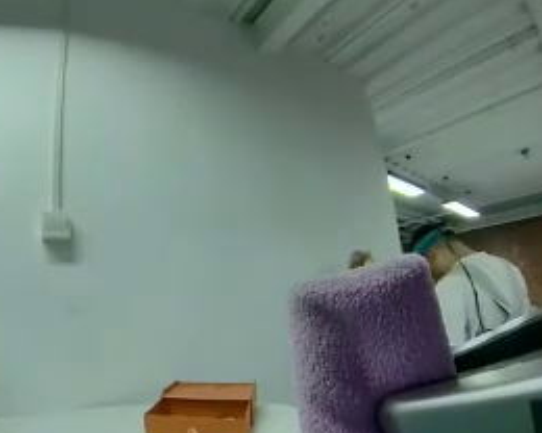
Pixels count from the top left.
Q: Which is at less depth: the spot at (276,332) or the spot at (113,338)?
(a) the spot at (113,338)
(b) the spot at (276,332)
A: a
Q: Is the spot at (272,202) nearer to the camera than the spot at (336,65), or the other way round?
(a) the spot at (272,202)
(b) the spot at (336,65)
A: a
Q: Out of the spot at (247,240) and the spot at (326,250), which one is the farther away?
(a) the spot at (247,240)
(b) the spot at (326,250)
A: b
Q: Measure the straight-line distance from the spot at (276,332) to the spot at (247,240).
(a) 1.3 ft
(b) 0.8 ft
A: a
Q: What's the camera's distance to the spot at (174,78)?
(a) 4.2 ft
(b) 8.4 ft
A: a
